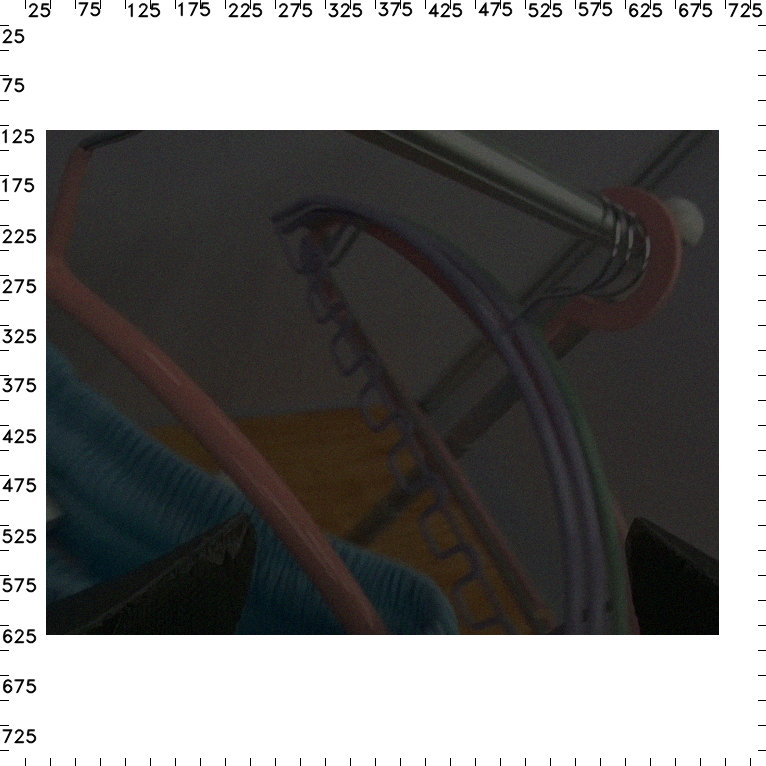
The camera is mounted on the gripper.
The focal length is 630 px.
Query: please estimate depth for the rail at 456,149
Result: 24 centimetres
